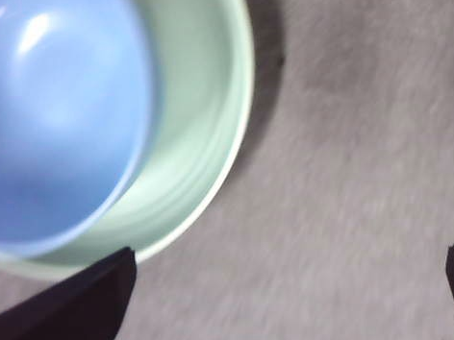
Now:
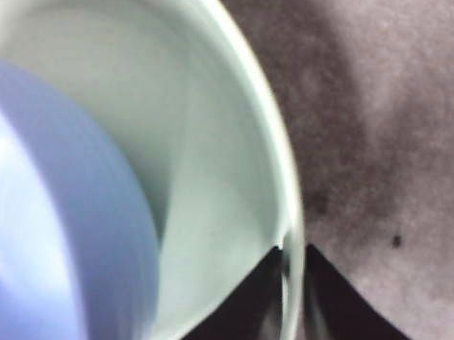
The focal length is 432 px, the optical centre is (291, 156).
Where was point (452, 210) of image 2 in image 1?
[308, 35]
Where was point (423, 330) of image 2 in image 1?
[301, 111]
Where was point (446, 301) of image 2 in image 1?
[312, 90]
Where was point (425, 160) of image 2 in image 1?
[291, 8]
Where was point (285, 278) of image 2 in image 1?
moved
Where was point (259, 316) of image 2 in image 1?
on the gripper
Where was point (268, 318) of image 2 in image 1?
on the gripper
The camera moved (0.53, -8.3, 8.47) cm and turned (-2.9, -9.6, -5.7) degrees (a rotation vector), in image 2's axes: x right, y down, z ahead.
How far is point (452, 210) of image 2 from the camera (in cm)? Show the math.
Match in image 1: (308, 35)
Lens distortion: small
Without the rotation = (308, 35) rotated by (2.9, 9.6, 5.7) degrees = (396, 14)
Shift in y = 14 - 210 = -196 px
Pixels from centre = 14 - 156 = -142 px
Depth = (focal length * move down - pixels from centre * move ahead) / shift = (432 * (-8.3) - (-142) * 8.47) / (-196) = (-3585.6 - (-1202.74)) / (-196) = -2382.86 / (-196) = 12.2 cm
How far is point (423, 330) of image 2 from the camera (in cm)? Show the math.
Match in image 1: (301, 111)
Lens distortion: small
Without the rotation = (301, 111) rotated by (2.9, 9.6, 5.7) degrees = (380, 93)
Shift in y = 93 - 330 = -237 px
Pixels from centre = 93 - 156 = -63 px
Depth = (focal length * move down - pixels from centre * move ahead) / shift = (432 * (-8.3) - (-63) * 8.47) / (-237) = (-3585.6 - (-533.61)) / (-237) = -3051.99 / (-237) = 12.9 cm
